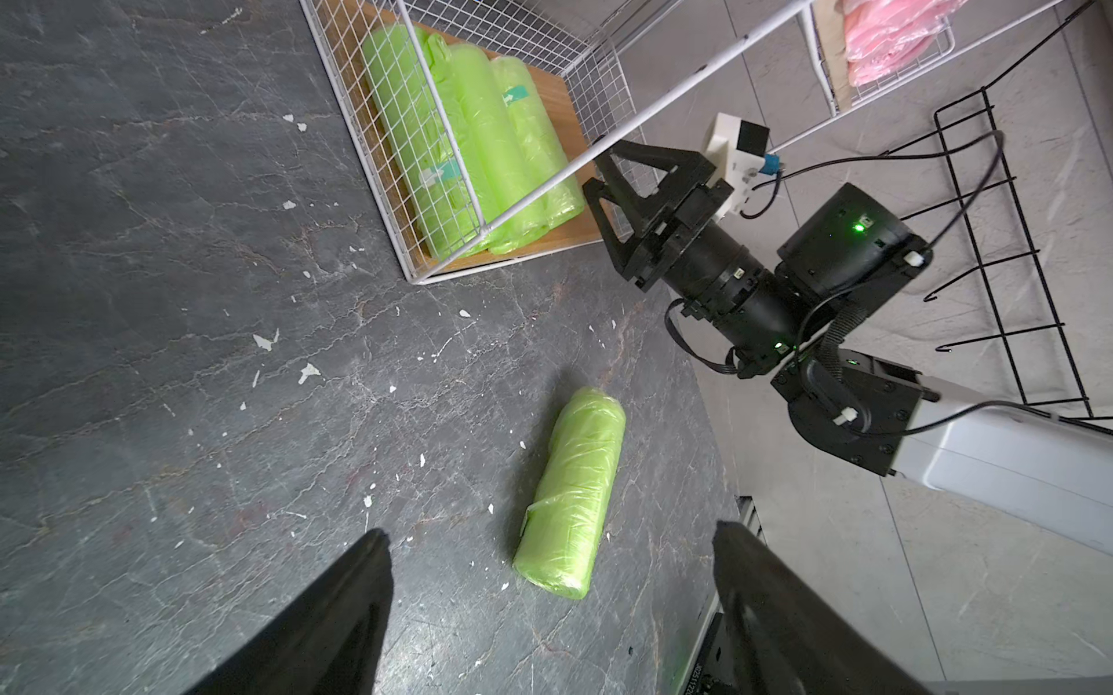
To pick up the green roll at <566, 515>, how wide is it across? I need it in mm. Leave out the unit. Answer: 51
